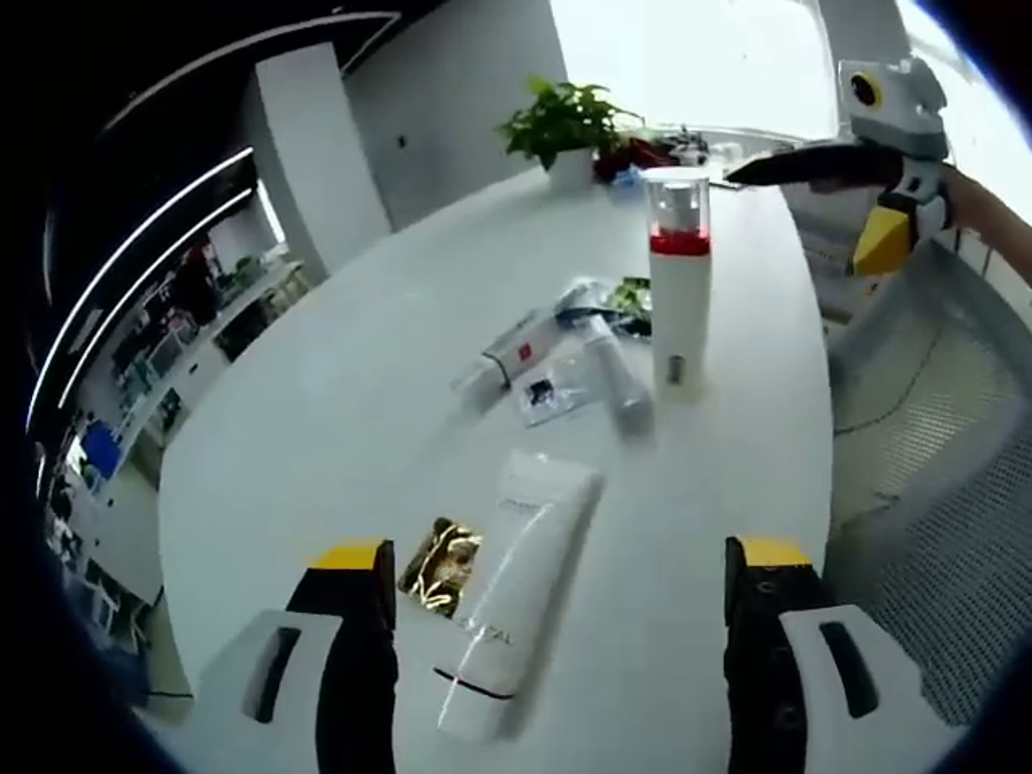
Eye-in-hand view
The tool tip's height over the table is 80 mm.
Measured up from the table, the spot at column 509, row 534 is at 24 mm.
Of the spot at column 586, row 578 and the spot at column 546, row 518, the spot at column 546, row 518 is higher.
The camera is 201 mm above the table.
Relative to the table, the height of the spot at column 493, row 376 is 16 mm.
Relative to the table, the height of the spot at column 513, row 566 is 26 mm.
